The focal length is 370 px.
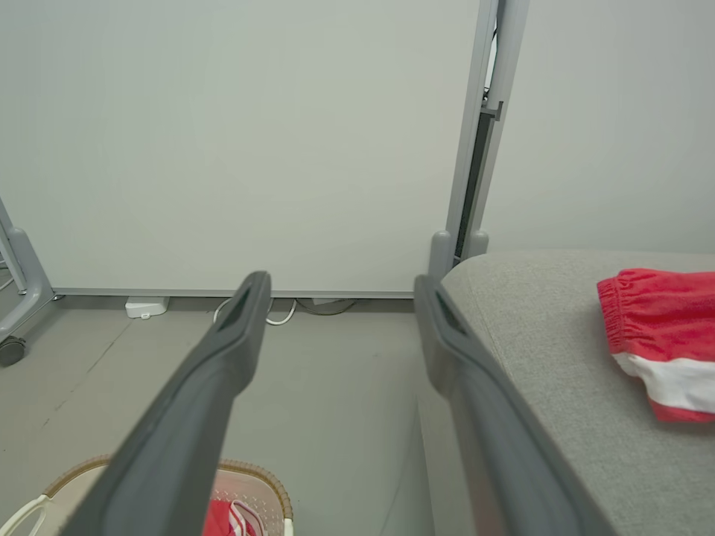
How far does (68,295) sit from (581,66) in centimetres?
128.4

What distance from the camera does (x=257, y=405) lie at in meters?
0.68

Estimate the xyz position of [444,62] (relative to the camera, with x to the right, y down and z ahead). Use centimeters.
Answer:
(14.6, -34.9, 61.2)

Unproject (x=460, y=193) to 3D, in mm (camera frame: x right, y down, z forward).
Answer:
(207, -151, 738)

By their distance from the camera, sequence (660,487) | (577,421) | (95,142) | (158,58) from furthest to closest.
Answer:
(95,142), (158,58), (577,421), (660,487)

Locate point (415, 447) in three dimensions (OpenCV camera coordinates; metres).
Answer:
(0.098, 0.303, 0.614)

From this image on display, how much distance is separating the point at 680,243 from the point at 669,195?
133 mm

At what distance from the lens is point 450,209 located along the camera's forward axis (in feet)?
2.48

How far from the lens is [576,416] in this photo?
10.57 inches

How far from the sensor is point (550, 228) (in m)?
0.78

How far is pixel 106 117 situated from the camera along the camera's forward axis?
0.65m

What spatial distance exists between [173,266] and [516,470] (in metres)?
0.89

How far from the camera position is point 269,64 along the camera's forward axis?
608 mm

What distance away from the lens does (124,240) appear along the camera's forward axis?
2.570 feet

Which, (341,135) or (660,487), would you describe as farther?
(341,135)

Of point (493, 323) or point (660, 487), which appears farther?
point (493, 323)

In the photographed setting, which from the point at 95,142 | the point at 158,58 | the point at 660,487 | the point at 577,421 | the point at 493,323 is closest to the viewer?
the point at 660,487

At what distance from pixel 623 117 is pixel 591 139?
2.39 inches

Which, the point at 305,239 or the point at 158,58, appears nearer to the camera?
the point at 158,58

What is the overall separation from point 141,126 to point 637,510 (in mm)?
830

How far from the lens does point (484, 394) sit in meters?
0.07

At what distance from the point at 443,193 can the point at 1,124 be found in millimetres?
876

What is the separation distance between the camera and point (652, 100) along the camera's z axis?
636mm
